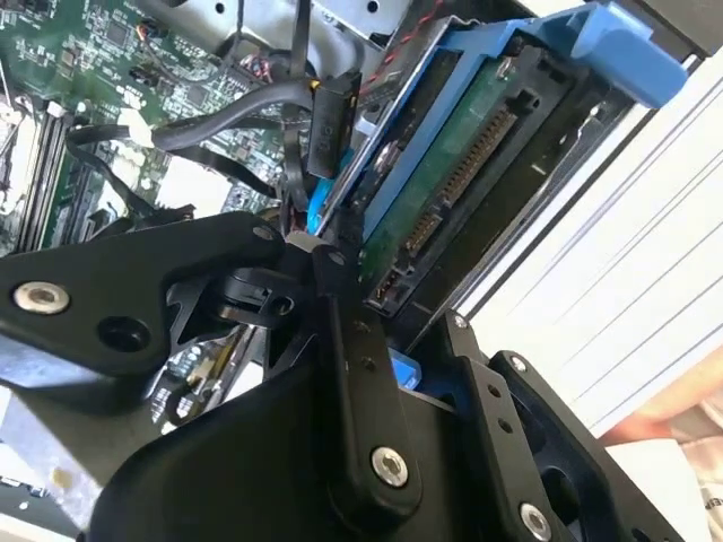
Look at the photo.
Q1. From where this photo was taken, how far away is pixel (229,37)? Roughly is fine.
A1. Approximately 0.29 m.

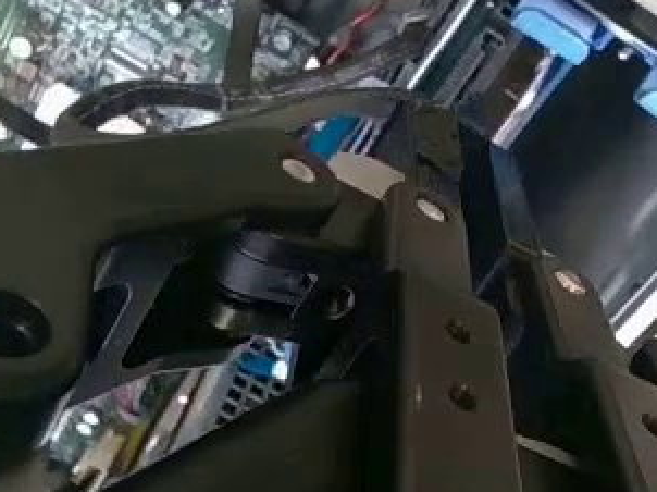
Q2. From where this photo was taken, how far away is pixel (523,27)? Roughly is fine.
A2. Approximately 0.16 m.

